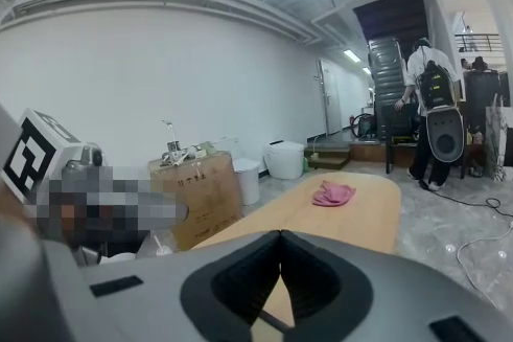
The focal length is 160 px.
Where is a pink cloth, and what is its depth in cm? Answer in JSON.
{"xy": [332, 192], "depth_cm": 62.9}
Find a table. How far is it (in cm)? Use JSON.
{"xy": [349, 209], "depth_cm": 52.5}
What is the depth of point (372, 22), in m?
2.119
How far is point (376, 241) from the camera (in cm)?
35.5
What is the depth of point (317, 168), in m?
2.401
